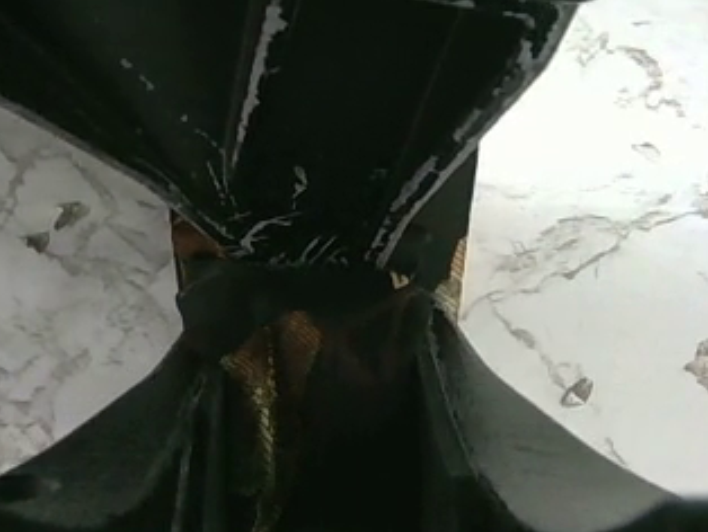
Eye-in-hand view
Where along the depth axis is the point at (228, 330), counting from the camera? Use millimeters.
117 millimeters.
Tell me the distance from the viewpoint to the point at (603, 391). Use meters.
The point at (603, 391) sits about 0.170 meters away.
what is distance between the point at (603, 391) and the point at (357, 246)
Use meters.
That's roughly 0.072 meters.
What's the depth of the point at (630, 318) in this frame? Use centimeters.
Looks like 16.5 centimeters.
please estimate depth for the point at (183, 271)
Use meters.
Roughly 0.135 meters from the viewpoint.
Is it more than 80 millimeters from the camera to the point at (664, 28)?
yep
